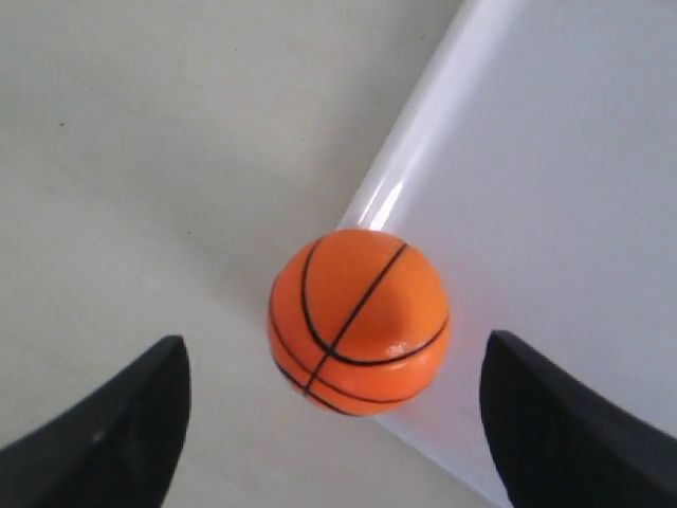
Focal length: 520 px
Give me the difference in range between the surface at (x=480, y=91) and the orange ball at (x=358, y=320), the first being farther.
Answer:
approximately 0.061 m
How far away from the viewer does the surface at (x=615, y=322) sit?
Answer:
approximately 0.173 m
Which one's further back, the surface at (x=352, y=484) or the surface at (x=58, y=384)?
Answer:
the surface at (x=58, y=384)
How far off is the surface at (x=518, y=236) from whoever took this picture?
Answer:
approximately 0.188 m
the depth at the surface at (x=619, y=114)?
Answer:
approximately 0.185 m
Let me know the depth of the surface at (x=598, y=273).
Answer:
approximately 0.178 m
